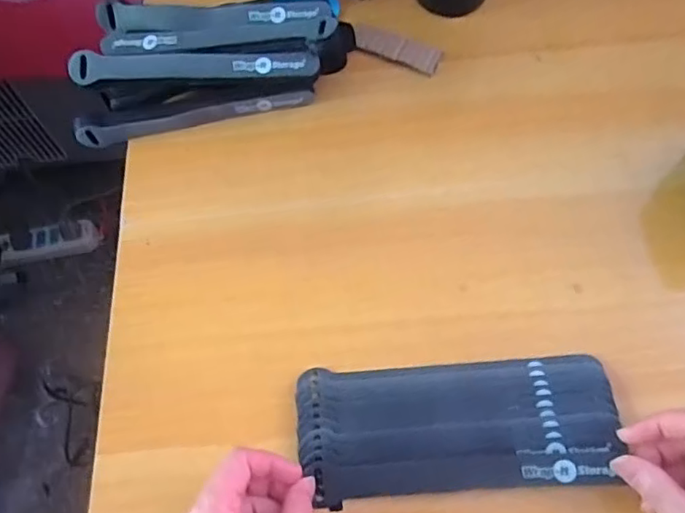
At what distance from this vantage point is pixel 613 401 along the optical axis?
0.367m

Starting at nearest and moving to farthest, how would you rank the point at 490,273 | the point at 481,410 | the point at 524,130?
1. the point at 481,410
2. the point at 490,273
3. the point at 524,130

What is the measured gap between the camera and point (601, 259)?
422 mm

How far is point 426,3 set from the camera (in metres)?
0.578

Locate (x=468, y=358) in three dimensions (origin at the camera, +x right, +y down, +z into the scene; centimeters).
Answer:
(8.5, 6.9, 39.0)

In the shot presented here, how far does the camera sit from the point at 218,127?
1.680 feet

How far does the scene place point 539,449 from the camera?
0.356m

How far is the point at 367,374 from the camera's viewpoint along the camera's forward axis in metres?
0.389

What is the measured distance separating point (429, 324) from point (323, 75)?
0.259 meters

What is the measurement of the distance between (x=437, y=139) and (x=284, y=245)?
0.158m

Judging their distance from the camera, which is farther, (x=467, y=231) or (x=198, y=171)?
(x=198, y=171)

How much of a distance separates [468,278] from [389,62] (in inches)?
9.11

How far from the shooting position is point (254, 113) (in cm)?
51.4

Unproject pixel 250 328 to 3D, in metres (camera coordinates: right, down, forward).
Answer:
(-0.067, 0.052, 0.421)

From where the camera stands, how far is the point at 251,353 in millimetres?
413

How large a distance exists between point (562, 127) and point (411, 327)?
0.743 ft

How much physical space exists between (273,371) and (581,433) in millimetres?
204

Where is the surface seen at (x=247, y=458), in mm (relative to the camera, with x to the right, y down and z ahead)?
(-54, 115, 328)

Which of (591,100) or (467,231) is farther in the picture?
(591,100)

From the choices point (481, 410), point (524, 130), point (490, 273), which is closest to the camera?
point (481, 410)

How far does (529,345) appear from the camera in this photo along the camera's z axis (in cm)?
39.3

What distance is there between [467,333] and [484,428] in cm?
6.4

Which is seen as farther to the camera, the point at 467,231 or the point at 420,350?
the point at 467,231
